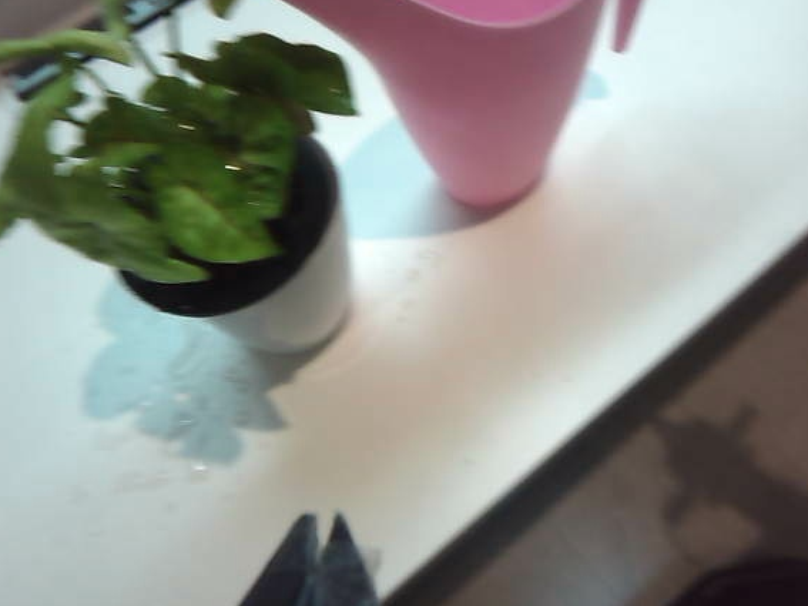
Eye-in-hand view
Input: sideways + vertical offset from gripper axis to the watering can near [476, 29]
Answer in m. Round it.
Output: Shift 0.05 m to the right and 0.04 m up.
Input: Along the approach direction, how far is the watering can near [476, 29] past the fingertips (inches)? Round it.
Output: 10 in or so.
